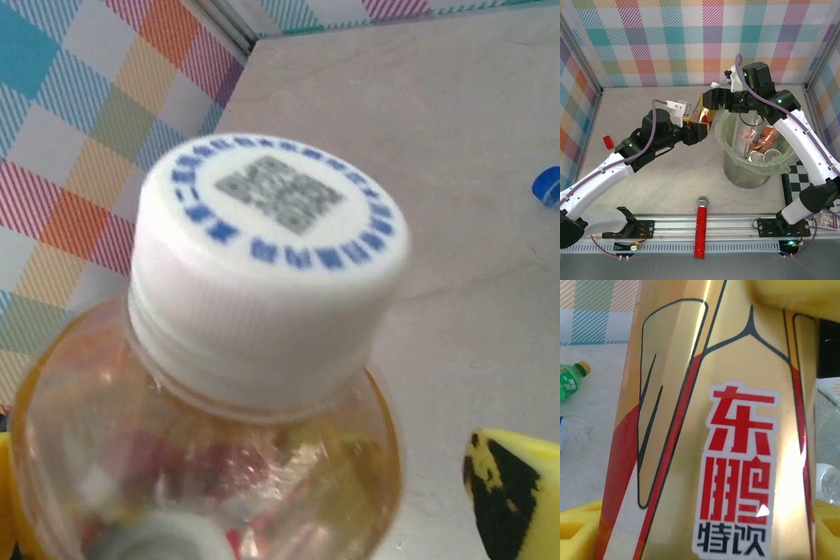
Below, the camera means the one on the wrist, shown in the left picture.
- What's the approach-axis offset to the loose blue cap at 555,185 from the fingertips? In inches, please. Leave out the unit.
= 12.0
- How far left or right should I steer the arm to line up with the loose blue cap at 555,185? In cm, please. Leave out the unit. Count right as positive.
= +25.7
